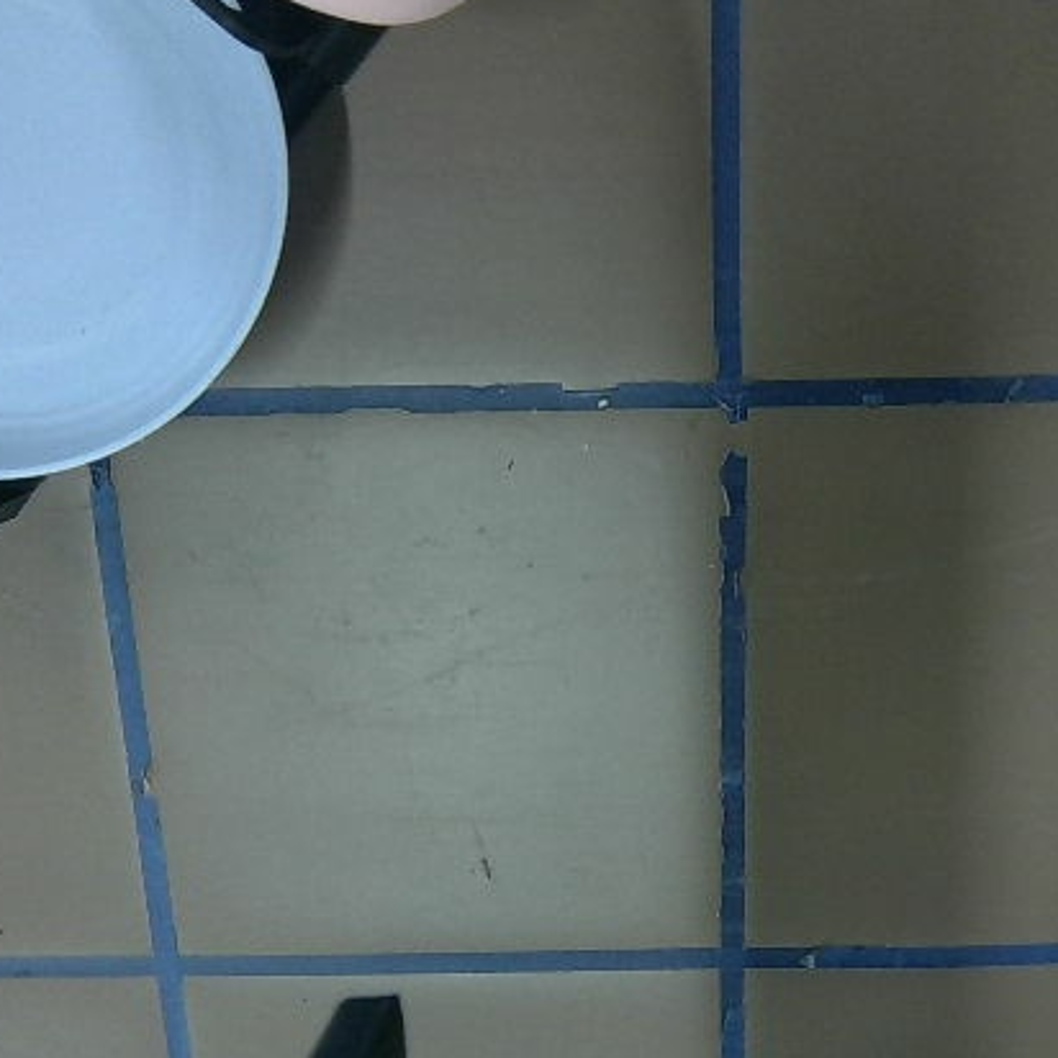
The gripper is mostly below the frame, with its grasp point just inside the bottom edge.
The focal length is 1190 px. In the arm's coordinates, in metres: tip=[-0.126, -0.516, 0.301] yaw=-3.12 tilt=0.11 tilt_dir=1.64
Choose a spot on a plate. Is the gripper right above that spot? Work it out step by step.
Plate: at (62, 163)
Spot straight below the gripper: (698, 561)
Offset right in the picture ≈ -0.218 m
Offset up in the picture ≈ 0.151 m
Picture right, in the arm's axes = (cos(yaw), sin(yaw)) = (cos(-3.12), sin(-3.12)) = (-1.000, -0.022)
Picture up, in the arm's axes = (-sin(yaw), cos(yaw)) = (0.022, -1.000)
Move = offset right × picture right + offset up × picture up = -0.218 × (-1.000, -0.022) + 0.151 × (0.022, -1.000) = (0.221, -0.146) m
Goal = tip + move = (-0.126, -0.516) + (0.221, -0.146) = (0.095, -0.662) m
Length of the move = √(0.221² + (-0.146)²) = 0.265 m
Lined up (within 0.02 m)? 0.265 ≥ 0.02, so no
